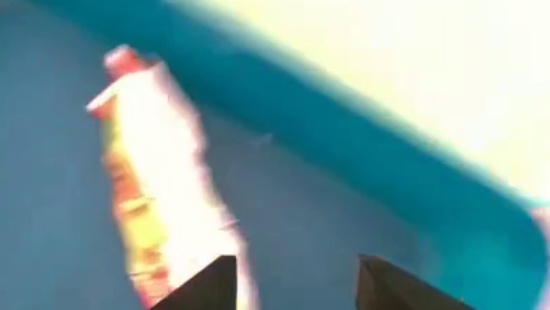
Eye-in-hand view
Measured from the camera, the farther of the point at (230, 300) and the shiny bar seen at (159, 184) is the shiny bar seen at (159, 184).
The point at (76, 208) appears at a camera distance of 19.2 centimetres.
From the camera's viewpoint, the farther of the point at (216, 150) and the point at (410, 132) is the point at (216, 150).
Between the point at (63, 178) and the point at (483, 157), the one that lies farther from the camera is the point at (483, 157).
Judging by eye, the point at (145, 54) is 19.1 centimetres from the camera.
A string stretched from the shiny bar seen at (159, 184) to the point at (483, 157) would measure 16.2 centimetres.
The direct distance between the point at (216, 150) and the point at (410, 132) works out to 8.8 centimetres.
